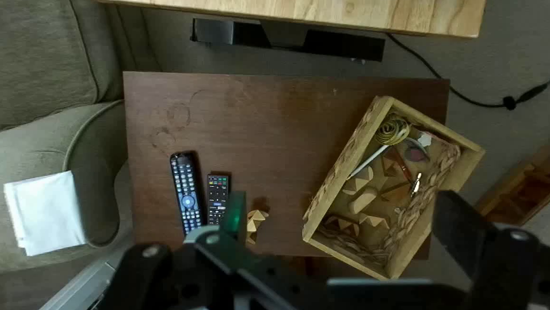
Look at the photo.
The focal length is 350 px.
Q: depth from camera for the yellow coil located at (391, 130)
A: Maybe 66 centimetres.
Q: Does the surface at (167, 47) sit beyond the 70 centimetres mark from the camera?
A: Yes
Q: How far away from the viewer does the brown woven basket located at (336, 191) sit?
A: Maybe 65 centimetres.
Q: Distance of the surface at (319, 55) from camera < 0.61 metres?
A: No
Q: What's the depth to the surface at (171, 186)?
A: I'd say 76 centimetres.
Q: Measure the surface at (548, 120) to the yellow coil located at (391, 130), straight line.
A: About 90 centimetres apart.
